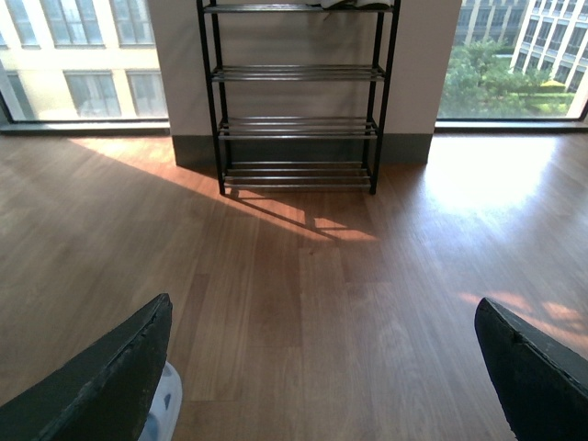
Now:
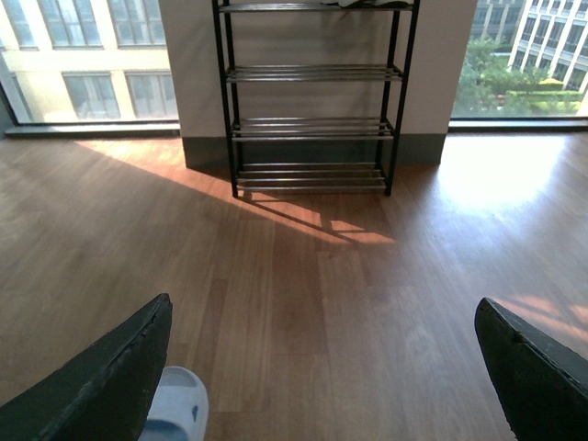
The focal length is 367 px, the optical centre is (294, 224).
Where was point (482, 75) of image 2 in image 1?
[484, 77]
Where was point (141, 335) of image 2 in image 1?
on the gripper
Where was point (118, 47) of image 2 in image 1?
[120, 46]
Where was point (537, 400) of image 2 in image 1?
on the gripper
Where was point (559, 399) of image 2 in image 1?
on the gripper
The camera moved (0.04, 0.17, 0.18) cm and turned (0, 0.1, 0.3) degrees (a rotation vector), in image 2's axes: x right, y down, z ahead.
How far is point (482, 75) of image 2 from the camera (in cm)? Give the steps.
Same point in image 1: (484, 77)
Lens distortion: small
With the camera's turn undone = (484, 77) rotated by (0, -0.1, -0.3) degrees = (482, 76)
Shift in y = 76 - 75 = 1 px, too small to triangulate
Estimated depth ≈ 164.0 cm
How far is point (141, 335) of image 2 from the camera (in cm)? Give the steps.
Same point in image 1: it moves with the camera, so can't triangulate
Estimated depth ≈ 8.0 cm
